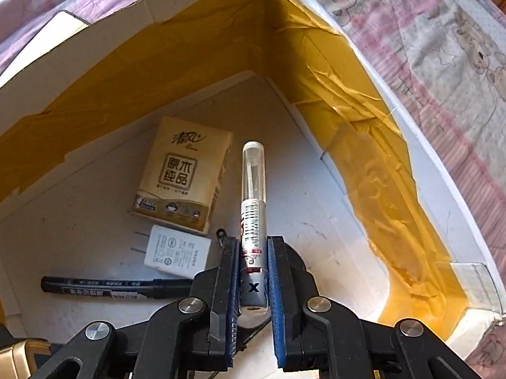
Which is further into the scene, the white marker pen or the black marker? The black marker
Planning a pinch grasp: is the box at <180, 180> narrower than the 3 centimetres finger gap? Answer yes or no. No
